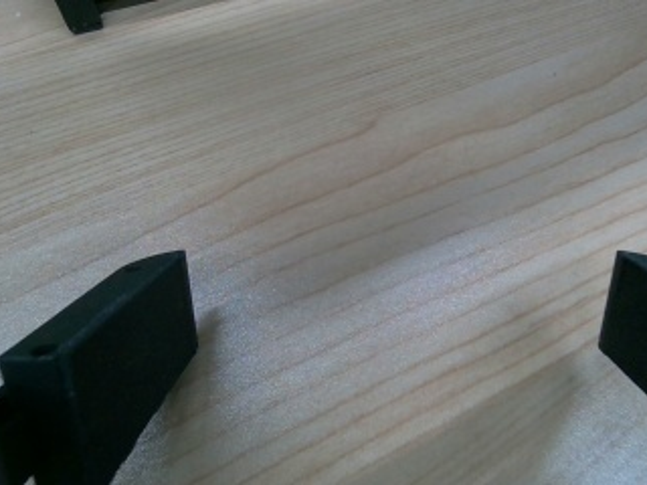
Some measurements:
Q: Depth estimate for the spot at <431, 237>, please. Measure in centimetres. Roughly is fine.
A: 14 centimetres
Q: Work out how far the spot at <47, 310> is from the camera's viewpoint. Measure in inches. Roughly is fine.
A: 5 inches
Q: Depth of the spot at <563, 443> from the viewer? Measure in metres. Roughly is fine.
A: 0.11 metres
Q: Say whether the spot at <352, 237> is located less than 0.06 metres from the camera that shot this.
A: no
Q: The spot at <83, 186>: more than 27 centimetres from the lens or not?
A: no
